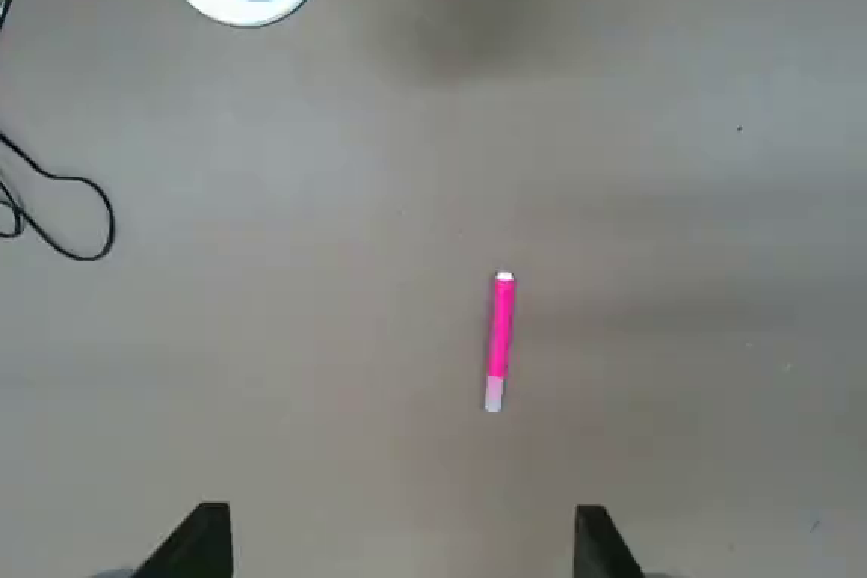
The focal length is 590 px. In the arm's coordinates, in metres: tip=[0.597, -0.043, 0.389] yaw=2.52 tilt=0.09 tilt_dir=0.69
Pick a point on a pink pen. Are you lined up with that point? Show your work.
Pink pen: pixel (497, 372)
Where the gripper would land: (446, 287)
Offset right in the image ≈ 0.047 m
Offset up in the image ≈ -0.078 m
Image right, in the arm's axes = (cos(yaw), sin(yaw)) = (cos(2.52), sin(2.52)) = (-0.813, 0.582)
Image up, in the arm's axes = (-sin(yaw), cos(yaw)) = (-0.582, -0.813)
Move = offset right · image right + offset up · image up = 0.047 · (-0.813, 0.582) + (-0.078) · (-0.582, -0.813) = (0.007, 0.091) m
New position = tip + move = (0.597, -0.043) + (0.007, 0.091) = (0.604, 0.048) m
Length of the move = √(0.007² + 0.091²) = 0.091 m
Lined up (within 0.02 m)? 0.091 ≥ 0.02, so no
